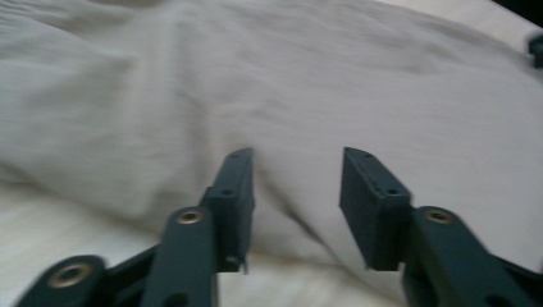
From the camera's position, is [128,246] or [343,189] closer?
[343,189]

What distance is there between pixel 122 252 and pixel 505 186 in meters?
0.274

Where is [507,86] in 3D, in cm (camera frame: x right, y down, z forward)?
(25.8, -7.4, 30.2)

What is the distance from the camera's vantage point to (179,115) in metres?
0.198

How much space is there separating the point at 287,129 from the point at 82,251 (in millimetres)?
143

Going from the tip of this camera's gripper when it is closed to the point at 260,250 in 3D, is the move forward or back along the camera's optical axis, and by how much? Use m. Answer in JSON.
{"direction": "forward", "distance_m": 0.044}

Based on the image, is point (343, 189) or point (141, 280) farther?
point (343, 189)

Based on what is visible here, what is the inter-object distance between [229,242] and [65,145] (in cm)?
14.7

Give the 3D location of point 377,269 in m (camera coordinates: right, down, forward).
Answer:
(0.029, 0.032, 0.076)

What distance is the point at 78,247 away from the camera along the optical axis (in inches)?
5.55

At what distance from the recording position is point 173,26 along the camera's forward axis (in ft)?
0.829

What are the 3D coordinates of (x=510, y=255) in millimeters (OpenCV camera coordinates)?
(158, 67, 182)

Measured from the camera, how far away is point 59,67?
0.203 m

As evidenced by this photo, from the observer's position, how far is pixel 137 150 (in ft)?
0.566

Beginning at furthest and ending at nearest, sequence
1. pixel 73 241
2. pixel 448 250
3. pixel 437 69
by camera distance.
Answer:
pixel 437 69
pixel 73 241
pixel 448 250

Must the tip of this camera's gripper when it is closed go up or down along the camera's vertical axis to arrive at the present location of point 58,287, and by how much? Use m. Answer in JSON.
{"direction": "down", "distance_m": 0.018}

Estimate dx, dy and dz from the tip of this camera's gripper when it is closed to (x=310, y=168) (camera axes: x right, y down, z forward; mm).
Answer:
(17, 2, 76)

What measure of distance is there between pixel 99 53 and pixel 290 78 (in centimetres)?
15.5

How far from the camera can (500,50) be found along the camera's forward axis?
13.55 inches

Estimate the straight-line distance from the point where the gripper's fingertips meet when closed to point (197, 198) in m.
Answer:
0.078

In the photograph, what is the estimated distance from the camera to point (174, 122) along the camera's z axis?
0.194m

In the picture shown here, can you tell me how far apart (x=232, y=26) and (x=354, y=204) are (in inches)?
9.40

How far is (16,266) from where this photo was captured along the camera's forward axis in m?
0.132

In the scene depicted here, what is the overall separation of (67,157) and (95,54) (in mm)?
99

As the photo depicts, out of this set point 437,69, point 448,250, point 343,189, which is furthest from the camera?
point 437,69

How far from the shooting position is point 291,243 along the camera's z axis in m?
0.159

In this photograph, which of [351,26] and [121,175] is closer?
[121,175]
